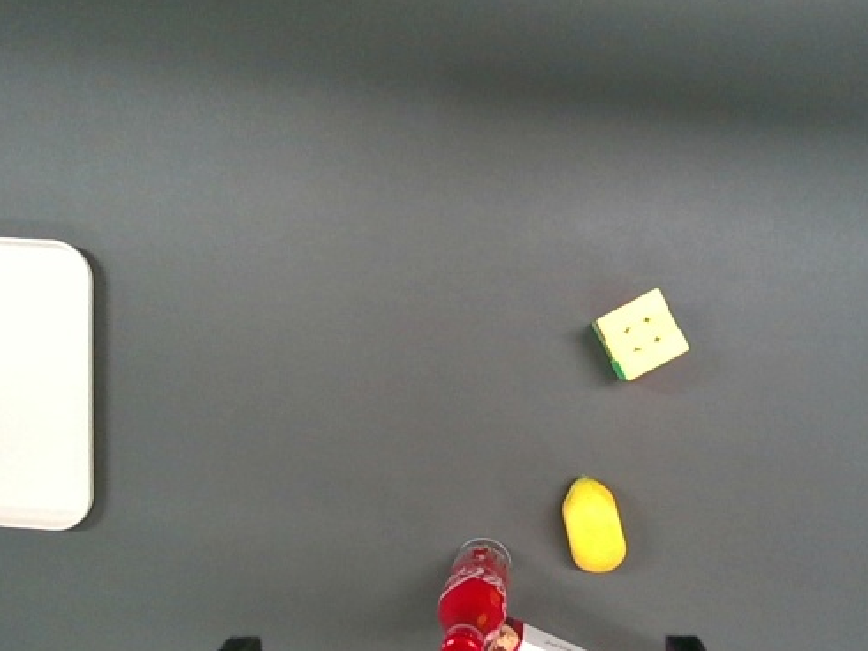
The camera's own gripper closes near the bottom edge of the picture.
how far till the fingertips are even with the bottle at pixel (474, 598)
In mm, please. Roughly is fine. Answer in JSON.
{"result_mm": 329}
